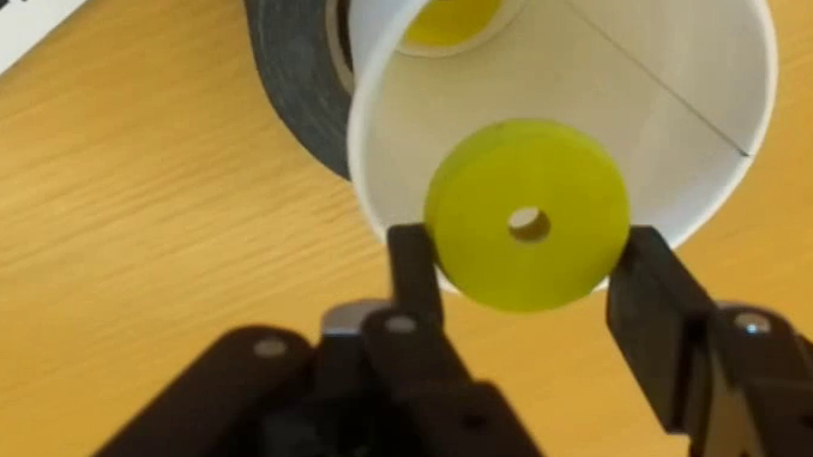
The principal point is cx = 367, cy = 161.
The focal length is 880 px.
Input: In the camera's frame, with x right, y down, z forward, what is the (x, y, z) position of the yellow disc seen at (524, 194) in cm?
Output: (2.7, 0.5, 14.8)
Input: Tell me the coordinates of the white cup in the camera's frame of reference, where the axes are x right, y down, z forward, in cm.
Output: (6.6, -2.9, 22.1)
